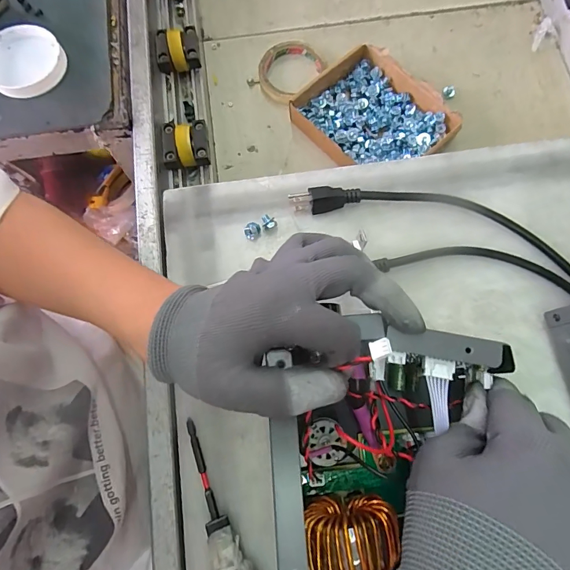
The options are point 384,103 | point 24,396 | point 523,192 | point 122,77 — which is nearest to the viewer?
point 24,396

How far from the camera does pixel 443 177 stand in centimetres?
41.2

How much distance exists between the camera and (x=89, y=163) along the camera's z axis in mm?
825

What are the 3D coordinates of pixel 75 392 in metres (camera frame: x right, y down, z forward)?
(-0.174, 0.090, 0.340)

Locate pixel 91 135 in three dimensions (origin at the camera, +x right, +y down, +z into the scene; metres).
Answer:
(-0.214, -0.167, 0.446)

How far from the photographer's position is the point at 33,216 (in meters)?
0.313

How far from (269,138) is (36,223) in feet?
1.017

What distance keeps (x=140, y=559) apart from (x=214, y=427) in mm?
148

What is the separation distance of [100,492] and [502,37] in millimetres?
731

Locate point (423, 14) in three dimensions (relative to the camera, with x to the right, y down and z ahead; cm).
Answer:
(20.6, -40.1, 56.4)

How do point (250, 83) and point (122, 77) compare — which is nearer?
point (122, 77)

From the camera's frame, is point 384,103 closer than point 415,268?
No

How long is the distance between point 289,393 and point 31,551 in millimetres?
206

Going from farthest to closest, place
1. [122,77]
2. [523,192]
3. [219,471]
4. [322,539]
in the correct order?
1. [122,77]
2. [523,192]
3. [219,471]
4. [322,539]

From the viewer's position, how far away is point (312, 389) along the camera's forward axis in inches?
7.96

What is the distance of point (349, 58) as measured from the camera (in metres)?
0.515

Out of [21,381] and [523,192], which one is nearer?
[21,381]

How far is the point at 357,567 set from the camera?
21.5 cm

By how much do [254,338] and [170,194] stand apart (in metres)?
0.269

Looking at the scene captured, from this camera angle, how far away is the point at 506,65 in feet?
1.749

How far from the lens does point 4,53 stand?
1.533 ft

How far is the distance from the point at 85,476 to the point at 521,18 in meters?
0.777

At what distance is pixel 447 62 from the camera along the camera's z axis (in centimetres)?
54.3
